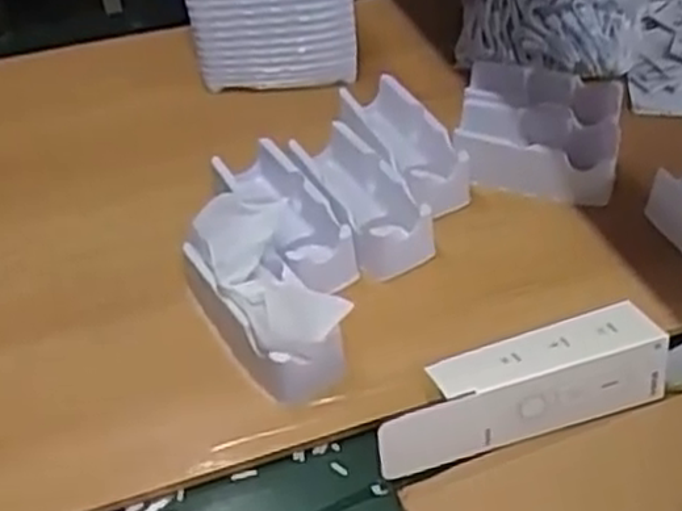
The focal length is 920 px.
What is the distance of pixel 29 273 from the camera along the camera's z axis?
858 millimetres

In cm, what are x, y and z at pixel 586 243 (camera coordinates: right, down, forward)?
(23.5, -1.2, 86.3)

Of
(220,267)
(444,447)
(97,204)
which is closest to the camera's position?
(444,447)

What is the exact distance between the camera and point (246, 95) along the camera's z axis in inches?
40.46

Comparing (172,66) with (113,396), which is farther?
(172,66)

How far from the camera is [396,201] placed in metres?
0.87

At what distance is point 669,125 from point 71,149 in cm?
63.4

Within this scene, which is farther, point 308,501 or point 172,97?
point 172,97

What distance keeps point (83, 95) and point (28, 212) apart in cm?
17.9

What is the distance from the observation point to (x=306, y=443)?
28.53 inches

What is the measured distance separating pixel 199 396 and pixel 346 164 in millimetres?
280

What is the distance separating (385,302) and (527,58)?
38.2 cm

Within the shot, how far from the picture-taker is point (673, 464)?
2.197 feet

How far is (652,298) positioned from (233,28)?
500mm

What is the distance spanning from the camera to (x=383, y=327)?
0.78 metres

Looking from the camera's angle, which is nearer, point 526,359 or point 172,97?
point 526,359

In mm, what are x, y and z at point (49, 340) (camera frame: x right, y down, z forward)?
(-242, 73, 803)

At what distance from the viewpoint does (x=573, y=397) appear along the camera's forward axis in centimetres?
69.2

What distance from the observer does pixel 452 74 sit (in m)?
1.07

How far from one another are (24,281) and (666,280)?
1.907 ft

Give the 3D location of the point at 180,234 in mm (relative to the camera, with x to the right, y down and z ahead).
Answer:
(-144, -18, 871)

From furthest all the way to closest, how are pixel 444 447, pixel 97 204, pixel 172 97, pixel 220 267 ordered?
pixel 172 97, pixel 97 204, pixel 220 267, pixel 444 447

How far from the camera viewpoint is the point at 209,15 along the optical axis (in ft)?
3.17
